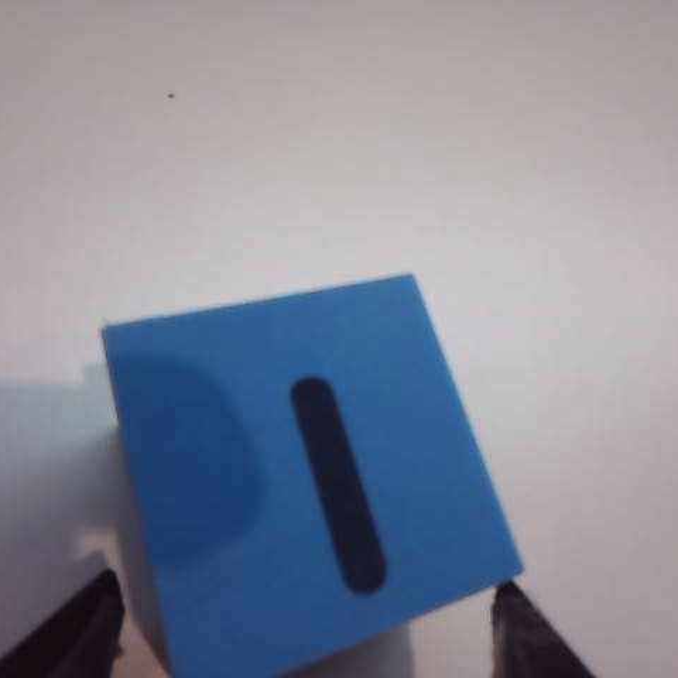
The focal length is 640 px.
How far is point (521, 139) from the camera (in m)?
0.20
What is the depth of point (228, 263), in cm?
15.7
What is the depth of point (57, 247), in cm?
14.6
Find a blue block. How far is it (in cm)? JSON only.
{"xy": [319, 509], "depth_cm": 9.0}
